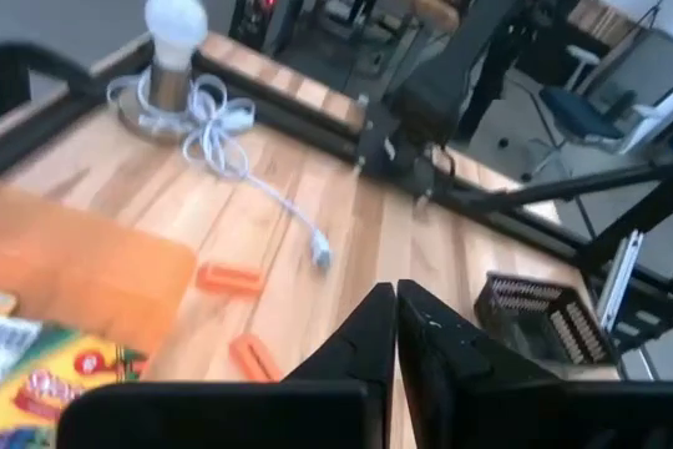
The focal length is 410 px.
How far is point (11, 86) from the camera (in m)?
0.426
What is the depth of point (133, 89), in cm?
47.3
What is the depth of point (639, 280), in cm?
70.0
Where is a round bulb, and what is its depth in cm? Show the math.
Pixel: (182, 35)
Opposite edges: (152, 35), (206, 35)
Size in pixels = 206 − 152 = 54 px
True size ≈ 5.1 cm
Depth = focal length × true size ÷ size in pixels = 410 × 5.1 ÷ 54 = 38.7 cm
